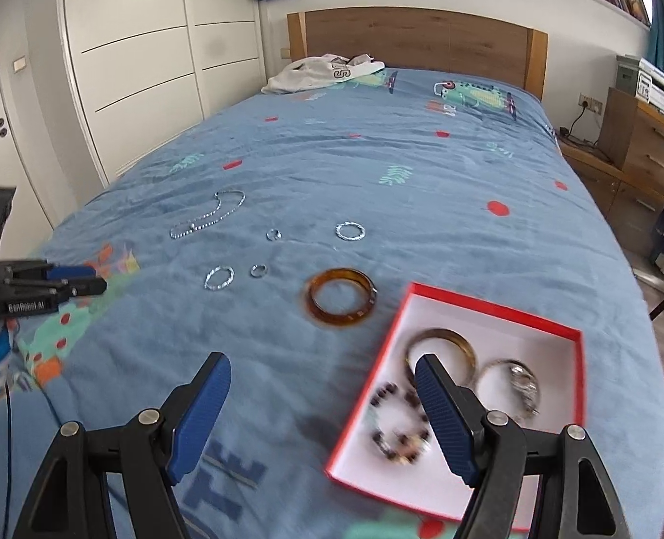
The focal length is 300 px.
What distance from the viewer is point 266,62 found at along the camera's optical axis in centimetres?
177.6

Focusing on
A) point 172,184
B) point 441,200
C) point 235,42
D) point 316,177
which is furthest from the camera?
point 235,42

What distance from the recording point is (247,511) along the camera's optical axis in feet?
0.587

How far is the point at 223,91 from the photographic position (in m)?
1.520

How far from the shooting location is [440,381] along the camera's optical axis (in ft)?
0.291

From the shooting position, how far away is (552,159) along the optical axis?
711 mm

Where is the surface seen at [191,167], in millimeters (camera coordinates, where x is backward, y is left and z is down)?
(-653, 347, -257)

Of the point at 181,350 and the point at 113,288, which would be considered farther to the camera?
the point at 113,288

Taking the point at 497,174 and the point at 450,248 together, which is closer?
the point at 450,248

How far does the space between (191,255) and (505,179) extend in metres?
0.633

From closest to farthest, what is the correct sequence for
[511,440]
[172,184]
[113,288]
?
[511,440] < [113,288] < [172,184]

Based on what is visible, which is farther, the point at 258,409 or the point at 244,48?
the point at 244,48

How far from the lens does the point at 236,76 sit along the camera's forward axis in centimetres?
157.5

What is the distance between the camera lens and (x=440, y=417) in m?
0.083

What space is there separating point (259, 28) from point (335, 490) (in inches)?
95.15

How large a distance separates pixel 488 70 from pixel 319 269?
5.455ft

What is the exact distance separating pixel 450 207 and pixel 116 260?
22.83 inches

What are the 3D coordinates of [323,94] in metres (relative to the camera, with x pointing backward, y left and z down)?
(-1.151, 0.032, -0.768)

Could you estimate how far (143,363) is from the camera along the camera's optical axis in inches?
11.13

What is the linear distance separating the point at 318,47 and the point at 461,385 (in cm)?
200.7

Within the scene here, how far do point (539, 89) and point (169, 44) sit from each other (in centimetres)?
198.0

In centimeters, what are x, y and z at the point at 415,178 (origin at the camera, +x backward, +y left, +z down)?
(-54.3, -16.2, -17.6)

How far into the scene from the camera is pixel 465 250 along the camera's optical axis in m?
0.384
